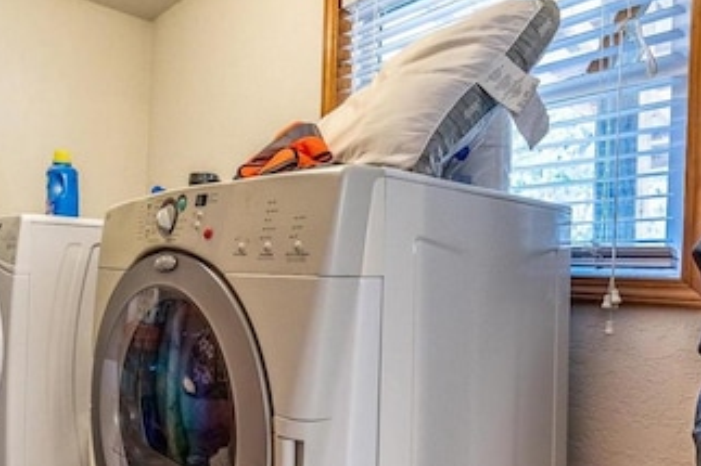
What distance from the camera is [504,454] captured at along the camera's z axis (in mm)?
1031

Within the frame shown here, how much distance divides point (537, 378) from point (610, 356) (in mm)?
221

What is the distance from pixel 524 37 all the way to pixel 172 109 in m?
1.76

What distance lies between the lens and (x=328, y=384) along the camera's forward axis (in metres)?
0.74

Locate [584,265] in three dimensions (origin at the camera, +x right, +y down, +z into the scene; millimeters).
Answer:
(471, 75, 1328)

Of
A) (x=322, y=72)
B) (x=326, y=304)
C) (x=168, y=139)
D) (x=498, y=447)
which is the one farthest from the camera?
(x=168, y=139)

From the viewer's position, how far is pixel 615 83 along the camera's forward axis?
133 centimetres

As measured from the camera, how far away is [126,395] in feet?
3.43

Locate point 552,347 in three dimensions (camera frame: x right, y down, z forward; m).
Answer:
(0.36, 0.22, 1.17)

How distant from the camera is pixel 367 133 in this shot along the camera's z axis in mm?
1078

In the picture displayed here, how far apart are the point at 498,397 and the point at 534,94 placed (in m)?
0.58

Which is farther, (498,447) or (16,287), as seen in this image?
(16,287)

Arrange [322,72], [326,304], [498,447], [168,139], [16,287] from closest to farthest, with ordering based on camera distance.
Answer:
[326,304], [498,447], [16,287], [322,72], [168,139]

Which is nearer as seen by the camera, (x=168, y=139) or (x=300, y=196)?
(x=300, y=196)

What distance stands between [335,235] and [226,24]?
1.78 m

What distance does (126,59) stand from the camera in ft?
8.42

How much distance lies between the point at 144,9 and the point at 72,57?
0.42 m

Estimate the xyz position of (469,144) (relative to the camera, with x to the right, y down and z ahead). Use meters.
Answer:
(0.22, -0.18, 1.24)

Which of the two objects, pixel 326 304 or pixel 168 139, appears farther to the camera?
pixel 168 139

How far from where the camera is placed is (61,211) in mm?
2095

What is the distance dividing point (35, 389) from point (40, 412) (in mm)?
76

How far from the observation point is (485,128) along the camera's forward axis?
1249mm

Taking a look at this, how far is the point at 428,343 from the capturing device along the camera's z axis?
34.0 inches
